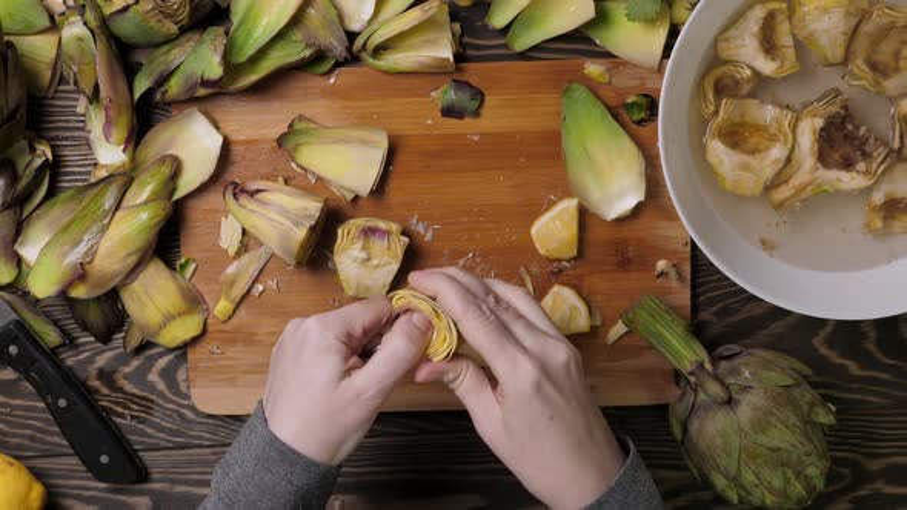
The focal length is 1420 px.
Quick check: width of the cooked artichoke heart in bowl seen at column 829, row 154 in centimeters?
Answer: 6.9 cm
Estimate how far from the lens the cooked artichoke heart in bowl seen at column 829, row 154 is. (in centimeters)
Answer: 103.5 cm
